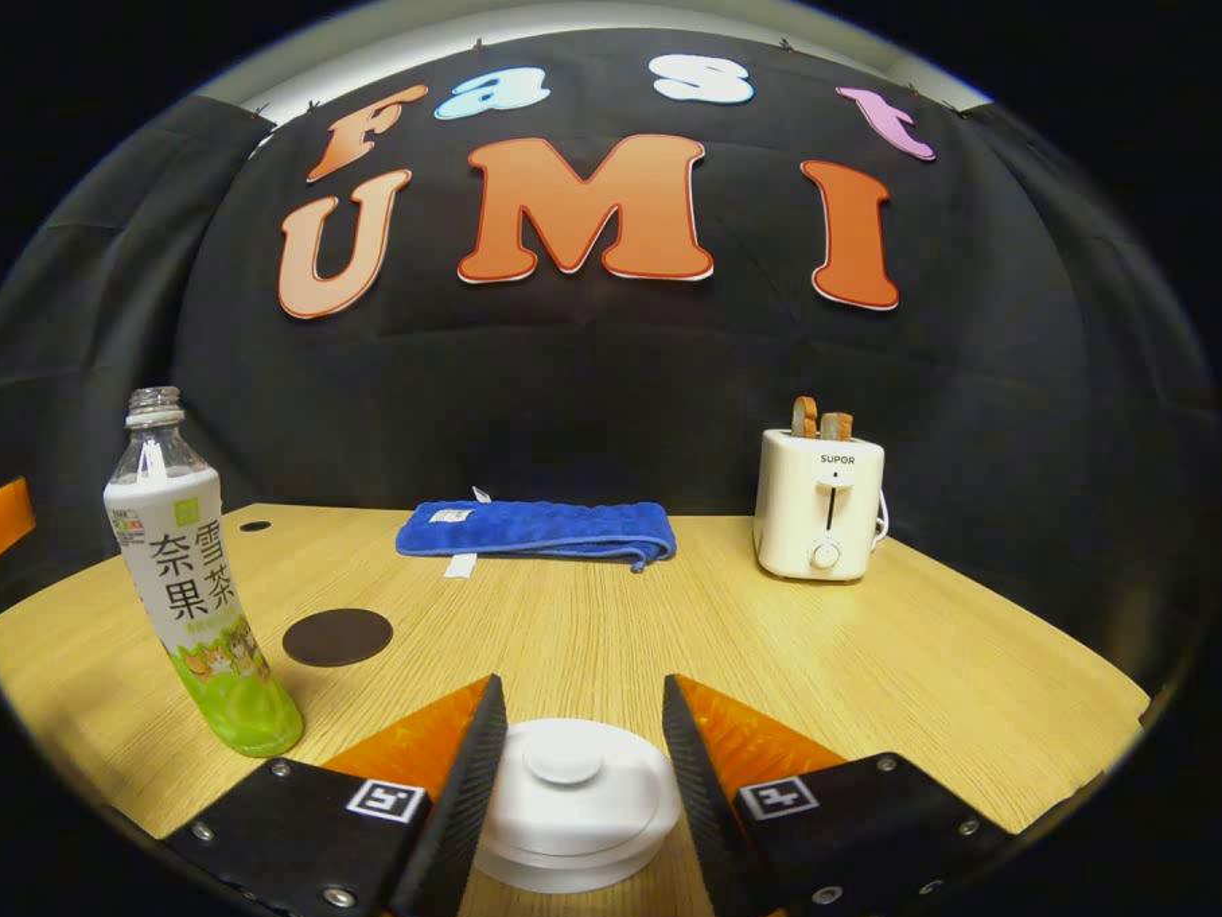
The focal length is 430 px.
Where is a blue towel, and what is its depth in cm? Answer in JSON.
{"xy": [505, 527], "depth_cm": 53.8}
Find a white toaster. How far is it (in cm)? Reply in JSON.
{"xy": [817, 500], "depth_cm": 39.2}
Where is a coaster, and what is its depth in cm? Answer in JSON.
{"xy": [333, 637], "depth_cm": 29.0}
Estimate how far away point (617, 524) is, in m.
0.537
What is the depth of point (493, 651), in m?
0.299
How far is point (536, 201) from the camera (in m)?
0.535
